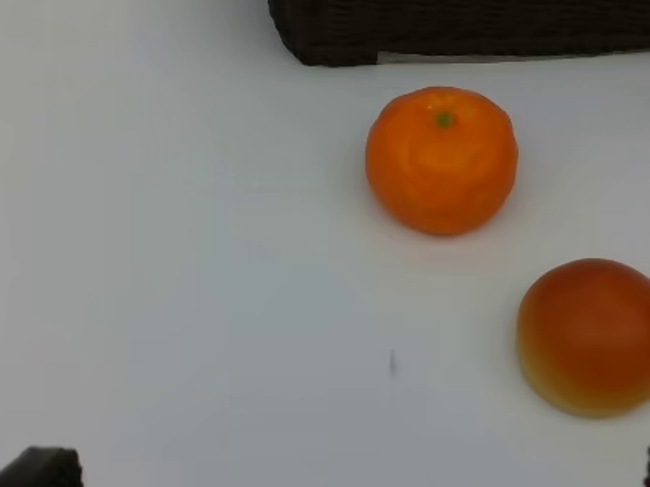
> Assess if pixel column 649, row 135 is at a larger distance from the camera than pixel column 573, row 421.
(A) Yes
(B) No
(A) Yes
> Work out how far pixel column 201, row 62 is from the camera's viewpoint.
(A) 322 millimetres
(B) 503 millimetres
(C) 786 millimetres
(B) 503 millimetres
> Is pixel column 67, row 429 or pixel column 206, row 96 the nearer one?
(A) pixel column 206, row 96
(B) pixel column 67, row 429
(B) pixel column 67, row 429
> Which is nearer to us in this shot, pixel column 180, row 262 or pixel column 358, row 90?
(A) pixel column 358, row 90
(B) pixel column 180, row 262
(B) pixel column 180, row 262
